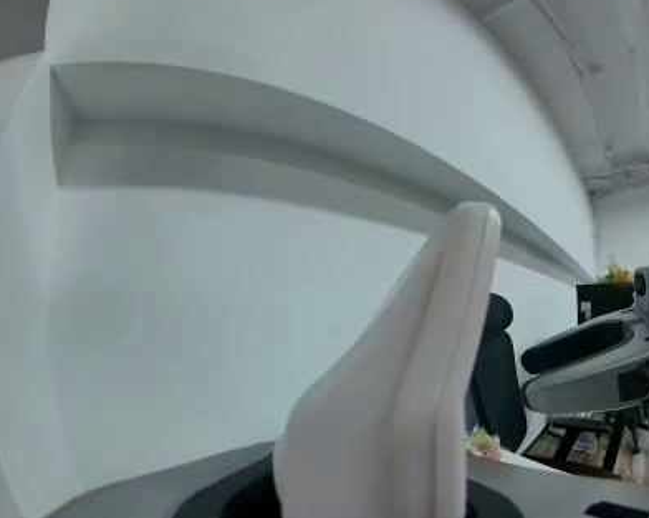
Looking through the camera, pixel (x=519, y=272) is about 1.12 m away.
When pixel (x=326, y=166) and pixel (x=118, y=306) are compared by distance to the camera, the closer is pixel (x=118, y=306).
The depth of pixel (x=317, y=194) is 0.61 m.
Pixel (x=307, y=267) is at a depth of 0.57 m.
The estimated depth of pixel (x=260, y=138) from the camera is 0.56 m.
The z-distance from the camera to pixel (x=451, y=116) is 0.68 m.
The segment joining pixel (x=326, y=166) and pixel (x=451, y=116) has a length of 0.42 m.
